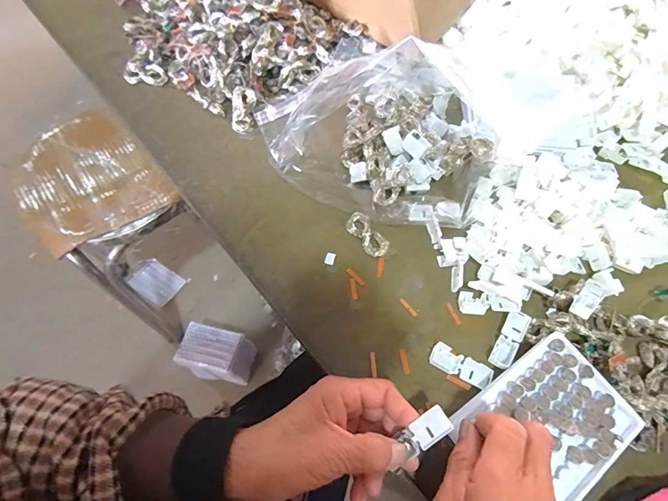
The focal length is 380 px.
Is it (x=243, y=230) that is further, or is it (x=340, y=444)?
(x=243, y=230)

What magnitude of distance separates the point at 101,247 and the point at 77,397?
0.434 metres

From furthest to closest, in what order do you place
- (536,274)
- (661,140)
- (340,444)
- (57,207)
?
(57,207)
(661,140)
(536,274)
(340,444)

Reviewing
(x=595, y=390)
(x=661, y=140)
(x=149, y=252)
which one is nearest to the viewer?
(x=595, y=390)

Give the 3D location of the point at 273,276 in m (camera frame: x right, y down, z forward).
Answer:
(-0.056, 0.025, 0.373)

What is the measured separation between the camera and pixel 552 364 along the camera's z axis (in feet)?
0.994

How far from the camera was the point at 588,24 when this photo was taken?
47.6 cm

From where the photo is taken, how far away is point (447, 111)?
0.474 meters

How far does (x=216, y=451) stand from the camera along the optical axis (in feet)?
0.871

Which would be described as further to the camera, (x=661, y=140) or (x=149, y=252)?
(x=149, y=252)

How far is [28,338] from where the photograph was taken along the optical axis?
3.508 ft

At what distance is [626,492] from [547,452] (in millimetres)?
126

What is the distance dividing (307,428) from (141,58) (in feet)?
1.580

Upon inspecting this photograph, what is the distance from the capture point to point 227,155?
0.441 meters

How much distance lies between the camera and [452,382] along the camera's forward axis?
0.328m

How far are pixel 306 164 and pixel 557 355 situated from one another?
29.0cm

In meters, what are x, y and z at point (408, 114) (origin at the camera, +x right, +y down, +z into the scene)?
(0.083, -0.150, 0.415)

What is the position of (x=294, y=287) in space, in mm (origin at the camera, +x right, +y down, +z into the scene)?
(-36, 35, 369)

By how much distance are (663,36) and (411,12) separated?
36.2 cm

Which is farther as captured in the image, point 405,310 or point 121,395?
point 405,310

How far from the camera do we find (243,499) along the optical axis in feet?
0.824

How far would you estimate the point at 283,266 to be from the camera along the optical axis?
379 mm

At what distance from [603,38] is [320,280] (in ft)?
1.647
